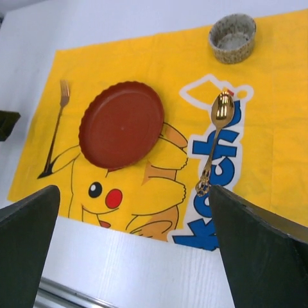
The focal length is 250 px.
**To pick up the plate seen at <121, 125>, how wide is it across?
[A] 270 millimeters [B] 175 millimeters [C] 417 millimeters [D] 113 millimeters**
B

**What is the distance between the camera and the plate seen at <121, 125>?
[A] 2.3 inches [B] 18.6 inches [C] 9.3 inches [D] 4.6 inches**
B

